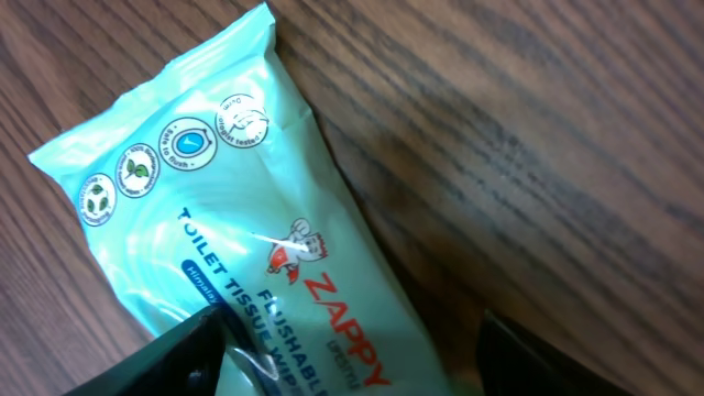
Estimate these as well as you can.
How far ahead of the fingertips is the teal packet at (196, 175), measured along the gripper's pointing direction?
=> 0.5 inches
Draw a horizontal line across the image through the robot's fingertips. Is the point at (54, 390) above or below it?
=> below
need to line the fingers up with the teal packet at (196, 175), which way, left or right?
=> left
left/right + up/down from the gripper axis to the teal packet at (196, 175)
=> left by 1.5 inches, up by 1.5 inches
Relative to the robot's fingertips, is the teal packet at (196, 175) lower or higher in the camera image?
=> higher
